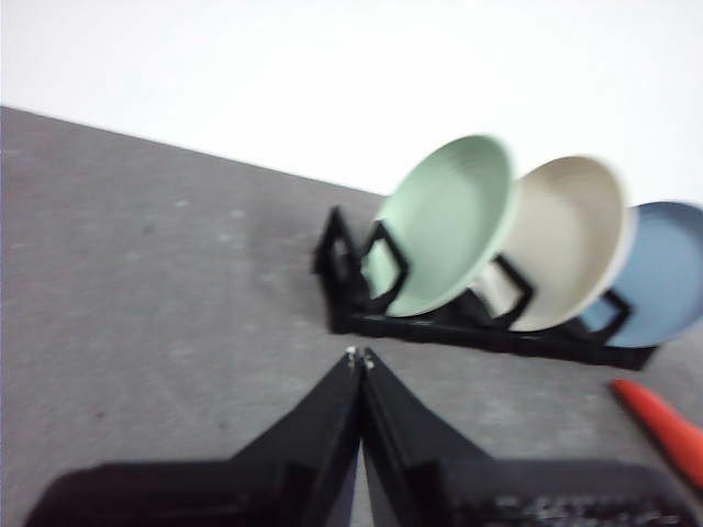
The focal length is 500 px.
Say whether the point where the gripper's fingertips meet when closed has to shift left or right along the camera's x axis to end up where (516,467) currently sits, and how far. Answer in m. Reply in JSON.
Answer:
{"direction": "right", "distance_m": 0.018}

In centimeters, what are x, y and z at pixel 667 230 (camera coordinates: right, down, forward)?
(37.8, -4.2, 61.7)

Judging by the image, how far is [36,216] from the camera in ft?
1.53

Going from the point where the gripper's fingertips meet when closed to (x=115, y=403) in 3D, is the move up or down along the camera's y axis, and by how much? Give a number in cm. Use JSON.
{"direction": "down", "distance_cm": 6.0}

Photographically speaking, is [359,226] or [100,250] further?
[359,226]

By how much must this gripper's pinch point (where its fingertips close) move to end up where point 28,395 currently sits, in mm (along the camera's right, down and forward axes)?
(-197, 52, 166)

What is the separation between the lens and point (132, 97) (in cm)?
70.0

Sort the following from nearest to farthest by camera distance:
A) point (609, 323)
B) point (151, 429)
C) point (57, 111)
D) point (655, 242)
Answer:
point (151, 429)
point (609, 323)
point (655, 242)
point (57, 111)

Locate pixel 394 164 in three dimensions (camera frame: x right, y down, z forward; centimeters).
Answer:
(6.1, -17.3, 85.8)

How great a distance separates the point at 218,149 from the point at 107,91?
0.536 ft

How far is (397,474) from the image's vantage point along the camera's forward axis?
7.8 centimetres

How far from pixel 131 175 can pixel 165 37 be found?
0.21 m

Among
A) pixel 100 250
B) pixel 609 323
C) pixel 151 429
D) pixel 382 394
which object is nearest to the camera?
pixel 382 394

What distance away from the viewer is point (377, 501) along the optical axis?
10.1 cm

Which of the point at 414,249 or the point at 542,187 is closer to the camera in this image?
the point at 414,249

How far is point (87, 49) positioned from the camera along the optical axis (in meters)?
0.66

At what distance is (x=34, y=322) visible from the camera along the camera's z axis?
1.149 feet

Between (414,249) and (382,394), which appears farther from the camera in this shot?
(414,249)

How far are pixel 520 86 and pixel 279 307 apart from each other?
0.60 metres

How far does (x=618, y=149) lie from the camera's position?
3.091ft

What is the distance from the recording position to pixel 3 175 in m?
0.51

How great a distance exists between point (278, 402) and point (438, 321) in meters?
0.21

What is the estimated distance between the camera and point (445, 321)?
52.6 cm

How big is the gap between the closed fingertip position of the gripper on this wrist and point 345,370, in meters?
0.02

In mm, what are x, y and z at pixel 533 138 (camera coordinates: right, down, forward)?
(309, -223, 890)

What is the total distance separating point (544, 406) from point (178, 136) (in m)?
0.61

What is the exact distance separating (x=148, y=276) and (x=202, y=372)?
4.99 inches
